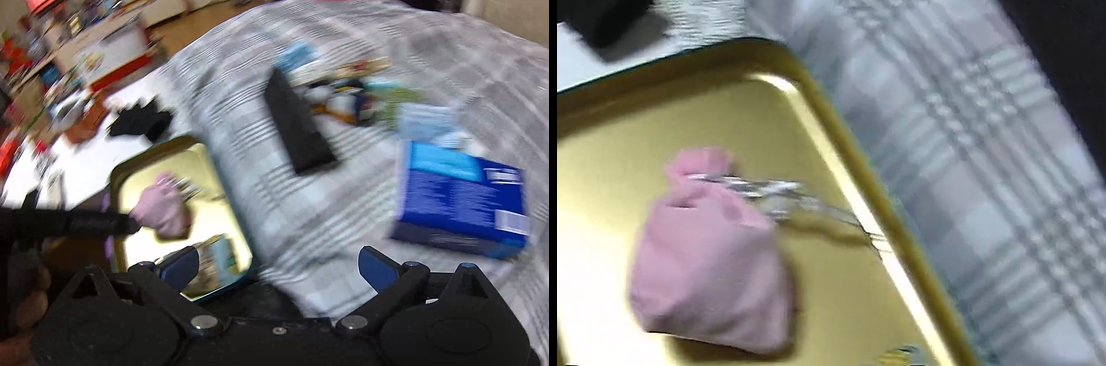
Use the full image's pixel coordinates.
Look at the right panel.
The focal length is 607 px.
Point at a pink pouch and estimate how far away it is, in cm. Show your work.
Location: (712, 267)
Edge pixels: (635, 248), (793, 280)
Span in the image = √((793 - 635)² + (280 - 248)²) = 161 px
True span ≈ 7.9 cm
Depth = focal length × true span / span in the image = 607 × 7.9 / 161 = 29.8 cm
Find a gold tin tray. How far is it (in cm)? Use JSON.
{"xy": [581, 194], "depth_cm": 34.6}
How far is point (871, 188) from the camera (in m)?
0.327
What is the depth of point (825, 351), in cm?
30.4
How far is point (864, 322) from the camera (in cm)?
31.0
